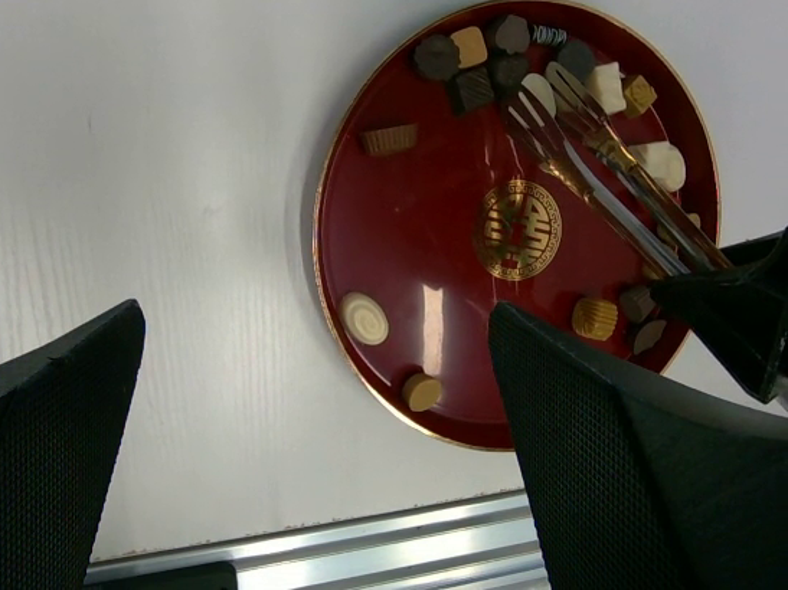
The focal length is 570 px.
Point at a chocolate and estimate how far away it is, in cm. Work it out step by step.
Position in the image: (437, 51)
Edge pixels: (436, 35), (436, 79)
Apparent size = 79 - 35 = 44 px
True size ≈ 2.7 cm
Depth = focal length · true size / apparent size = 570 · 2.7 / 44 = 35.0 cm
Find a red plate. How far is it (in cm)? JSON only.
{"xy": [399, 216], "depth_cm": 37.1}
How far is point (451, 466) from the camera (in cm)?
40.4
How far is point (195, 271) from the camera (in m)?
0.348
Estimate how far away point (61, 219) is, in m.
0.327
